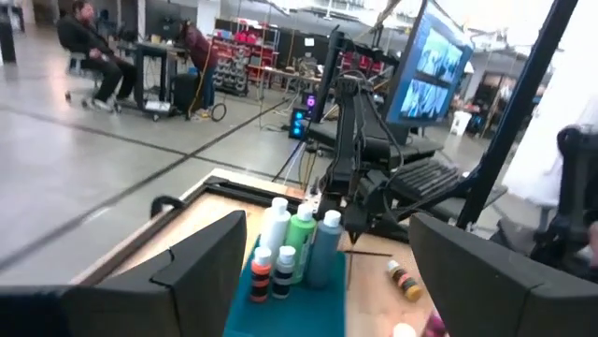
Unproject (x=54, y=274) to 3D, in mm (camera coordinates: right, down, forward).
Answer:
(-1148, 480, 1390)

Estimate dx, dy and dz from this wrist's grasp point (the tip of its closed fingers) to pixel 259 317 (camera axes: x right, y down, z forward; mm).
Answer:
(-74, 200, 342)

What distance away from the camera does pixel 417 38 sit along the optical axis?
0.938 m

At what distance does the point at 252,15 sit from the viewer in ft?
14.014

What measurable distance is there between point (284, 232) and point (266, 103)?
4059 mm

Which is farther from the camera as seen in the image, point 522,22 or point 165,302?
point 522,22

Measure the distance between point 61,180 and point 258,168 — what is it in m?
1.406

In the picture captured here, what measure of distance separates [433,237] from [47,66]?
5.261 m

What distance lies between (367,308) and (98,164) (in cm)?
242.2

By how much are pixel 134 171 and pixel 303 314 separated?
2.205 metres

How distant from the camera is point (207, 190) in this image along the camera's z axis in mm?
728

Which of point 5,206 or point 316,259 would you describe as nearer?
point 316,259

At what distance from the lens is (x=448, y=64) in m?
1.227

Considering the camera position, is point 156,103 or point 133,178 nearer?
point 133,178

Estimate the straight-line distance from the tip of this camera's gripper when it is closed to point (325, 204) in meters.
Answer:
0.443

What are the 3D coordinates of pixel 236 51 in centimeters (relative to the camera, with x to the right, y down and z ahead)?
(-95.6, -175.7, 444.1)

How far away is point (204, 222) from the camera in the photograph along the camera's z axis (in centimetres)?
62.1

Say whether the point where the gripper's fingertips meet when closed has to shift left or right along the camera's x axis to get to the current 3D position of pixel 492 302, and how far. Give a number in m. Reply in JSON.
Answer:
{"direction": "right", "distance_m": 0.033}

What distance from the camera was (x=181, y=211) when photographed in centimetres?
63.8

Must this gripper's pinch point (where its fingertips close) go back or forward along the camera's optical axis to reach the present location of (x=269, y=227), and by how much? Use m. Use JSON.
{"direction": "forward", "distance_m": 0.396}

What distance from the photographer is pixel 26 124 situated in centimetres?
255.5

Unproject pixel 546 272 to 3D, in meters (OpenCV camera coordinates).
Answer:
(0.052, 0.022, 0.064)

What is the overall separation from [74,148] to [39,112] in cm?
83.6

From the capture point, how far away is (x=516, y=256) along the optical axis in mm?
71

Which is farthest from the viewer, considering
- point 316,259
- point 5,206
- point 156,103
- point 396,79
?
point 156,103

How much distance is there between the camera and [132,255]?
20.22 inches

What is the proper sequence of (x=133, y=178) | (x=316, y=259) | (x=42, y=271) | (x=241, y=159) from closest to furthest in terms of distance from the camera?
1. (x=316, y=259)
2. (x=42, y=271)
3. (x=133, y=178)
4. (x=241, y=159)
